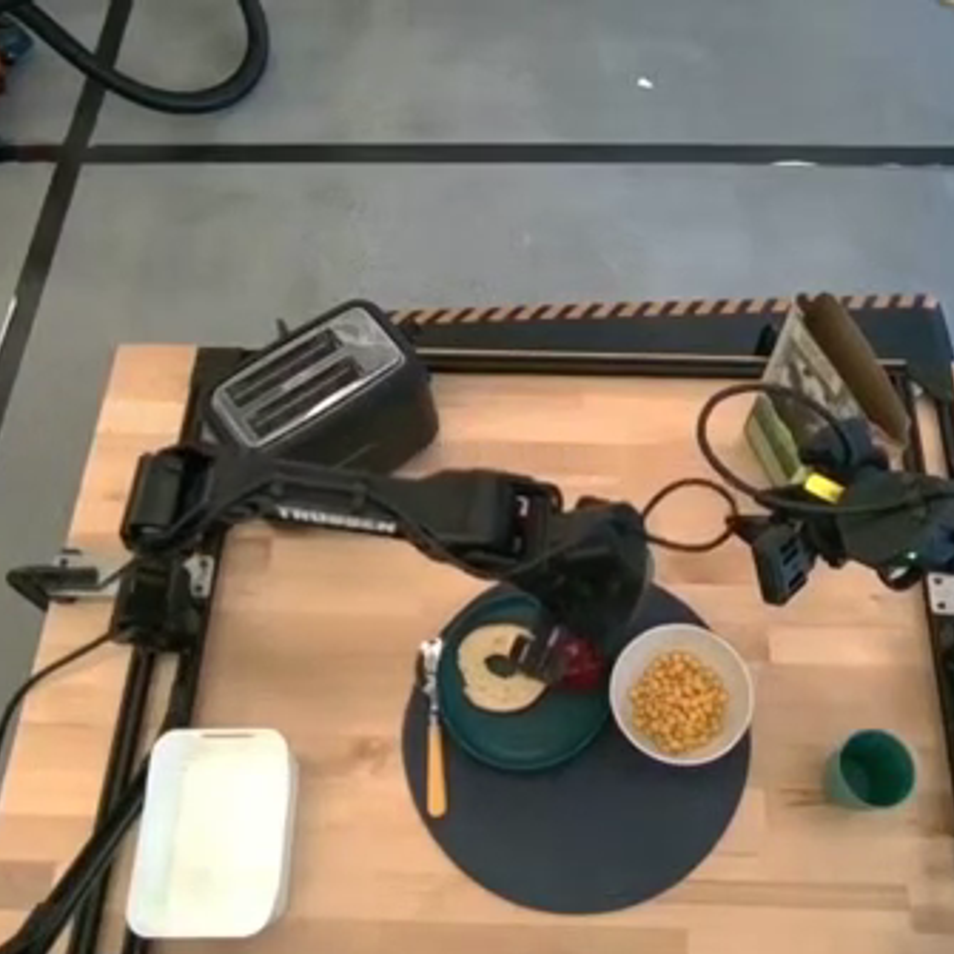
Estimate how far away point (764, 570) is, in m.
0.68
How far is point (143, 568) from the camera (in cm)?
80.8
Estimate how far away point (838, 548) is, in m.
0.70
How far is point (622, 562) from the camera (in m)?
0.72
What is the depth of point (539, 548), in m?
0.71
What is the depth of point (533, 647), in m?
0.83
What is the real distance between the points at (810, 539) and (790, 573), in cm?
4.3
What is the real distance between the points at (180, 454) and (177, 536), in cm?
7.7
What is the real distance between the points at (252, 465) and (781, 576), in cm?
40.2
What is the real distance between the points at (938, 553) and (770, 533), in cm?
12.2
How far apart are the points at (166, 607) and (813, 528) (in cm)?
62.3
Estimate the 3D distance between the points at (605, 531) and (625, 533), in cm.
2.9
